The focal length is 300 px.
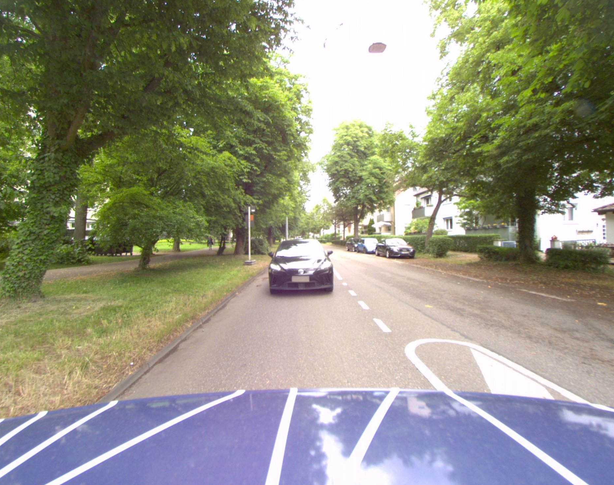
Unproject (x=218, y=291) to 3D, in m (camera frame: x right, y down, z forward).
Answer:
(-2.54, 1.38, 8.47)

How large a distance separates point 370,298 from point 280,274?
8.26ft

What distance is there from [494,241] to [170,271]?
20.5 metres

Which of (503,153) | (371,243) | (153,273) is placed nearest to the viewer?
(503,153)

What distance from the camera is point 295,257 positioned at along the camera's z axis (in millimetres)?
10303

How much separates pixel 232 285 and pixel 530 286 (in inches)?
368

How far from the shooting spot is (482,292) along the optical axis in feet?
29.0

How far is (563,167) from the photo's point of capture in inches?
469

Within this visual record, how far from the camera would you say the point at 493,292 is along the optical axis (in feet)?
28.7

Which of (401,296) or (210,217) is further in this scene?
(210,217)

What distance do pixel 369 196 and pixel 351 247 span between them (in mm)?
6930

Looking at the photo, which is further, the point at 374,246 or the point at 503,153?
the point at 374,246

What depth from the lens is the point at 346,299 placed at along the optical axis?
8046mm

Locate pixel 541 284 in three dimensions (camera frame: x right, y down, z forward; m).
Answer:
(7.59, 1.37, 10.12)

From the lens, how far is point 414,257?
66.3ft

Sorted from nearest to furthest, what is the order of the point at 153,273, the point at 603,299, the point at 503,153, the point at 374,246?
the point at 603,299 < the point at 503,153 < the point at 153,273 < the point at 374,246

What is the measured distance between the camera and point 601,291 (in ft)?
29.3

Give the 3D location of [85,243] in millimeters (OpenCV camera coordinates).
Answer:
(-6811, 24, 8911)

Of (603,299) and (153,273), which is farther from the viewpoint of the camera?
(153,273)

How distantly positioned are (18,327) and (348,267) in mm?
13146

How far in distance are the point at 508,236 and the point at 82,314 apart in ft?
79.0

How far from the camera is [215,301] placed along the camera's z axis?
688 cm

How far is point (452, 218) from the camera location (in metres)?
31.7
